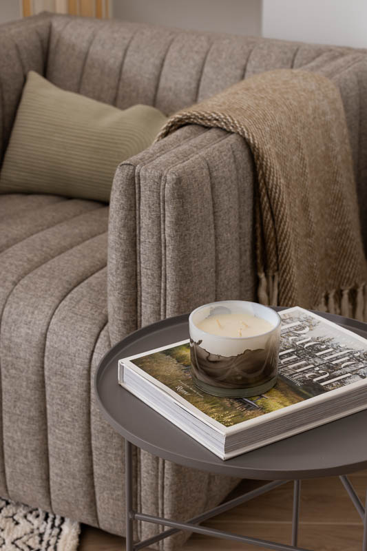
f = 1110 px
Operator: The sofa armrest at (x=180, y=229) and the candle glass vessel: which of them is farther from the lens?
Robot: the sofa armrest
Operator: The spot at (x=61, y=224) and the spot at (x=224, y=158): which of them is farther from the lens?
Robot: the spot at (x=61, y=224)
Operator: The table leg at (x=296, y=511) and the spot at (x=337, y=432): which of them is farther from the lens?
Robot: the table leg at (x=296, y=511)
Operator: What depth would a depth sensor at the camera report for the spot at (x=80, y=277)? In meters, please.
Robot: 1.95 m
